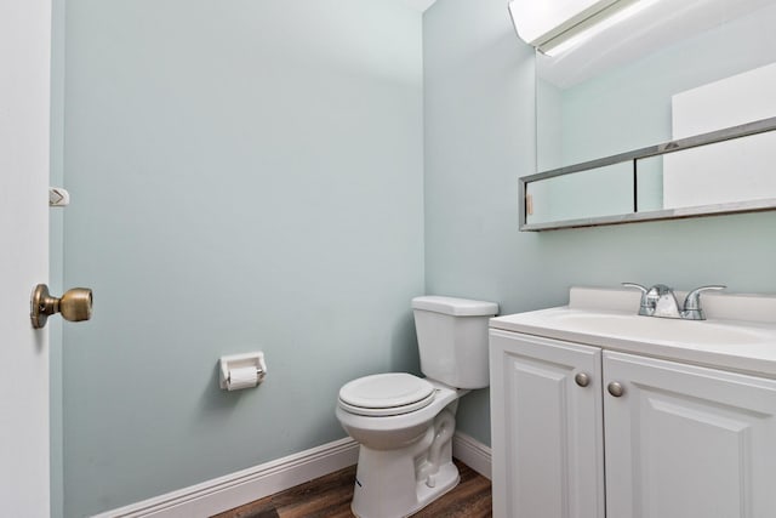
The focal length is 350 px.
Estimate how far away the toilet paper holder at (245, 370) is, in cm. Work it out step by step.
Edge pixels: (219, 370), (266, 370)
True span ≈ 19.1 cm
Span in pixels = 266 - 219 = 47 px
Depth = focal length · true span / span in pixels = 350 · 19.1 / 47 = 142.2 cm
